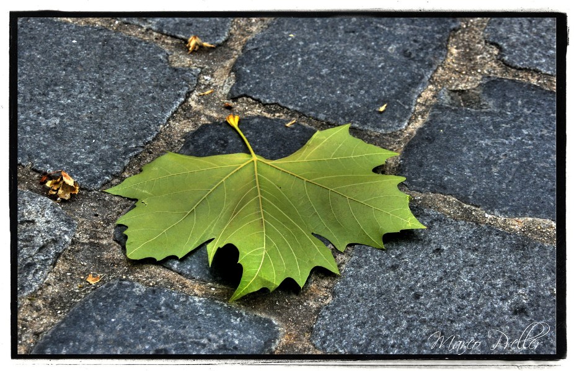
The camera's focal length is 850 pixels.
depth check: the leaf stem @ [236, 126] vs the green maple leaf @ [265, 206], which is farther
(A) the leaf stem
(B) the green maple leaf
A
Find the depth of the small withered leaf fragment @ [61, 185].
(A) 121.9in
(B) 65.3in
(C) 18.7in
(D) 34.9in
C
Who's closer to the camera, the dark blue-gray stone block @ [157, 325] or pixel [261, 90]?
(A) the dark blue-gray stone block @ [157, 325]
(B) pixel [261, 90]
A
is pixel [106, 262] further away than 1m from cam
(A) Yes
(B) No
B
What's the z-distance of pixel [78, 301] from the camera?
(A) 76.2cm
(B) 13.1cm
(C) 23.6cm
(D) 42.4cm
D
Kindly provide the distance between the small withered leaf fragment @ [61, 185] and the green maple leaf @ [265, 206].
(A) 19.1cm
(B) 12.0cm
B
